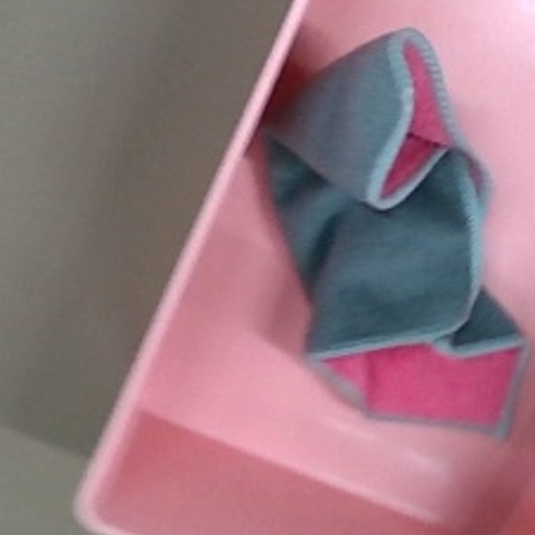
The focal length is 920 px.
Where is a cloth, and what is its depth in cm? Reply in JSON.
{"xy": [377, 183], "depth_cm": 37.0}
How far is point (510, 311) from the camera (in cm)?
46.1
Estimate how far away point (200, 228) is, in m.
0.361
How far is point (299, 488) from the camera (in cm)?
48.5
